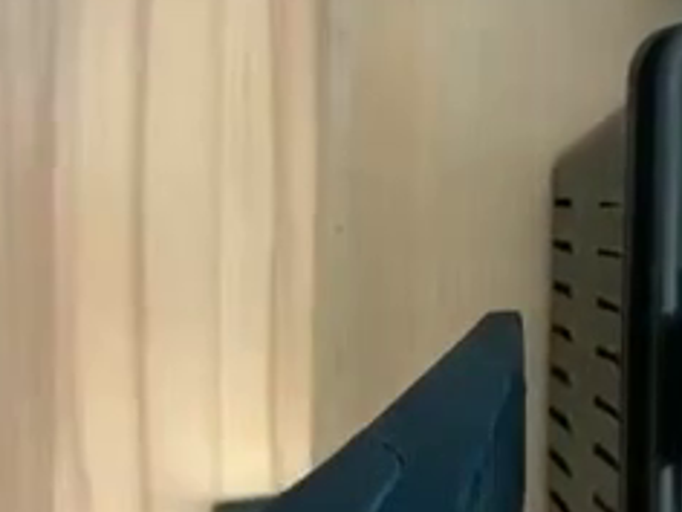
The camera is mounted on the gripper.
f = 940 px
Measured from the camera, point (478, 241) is 16.1cm away.
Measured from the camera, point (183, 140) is 29.5cm away.
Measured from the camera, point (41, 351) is 29.1cm away.
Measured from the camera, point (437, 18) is 15.7cm away.
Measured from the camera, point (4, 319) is 28.7cm away.
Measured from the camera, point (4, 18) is 28.1cm away.
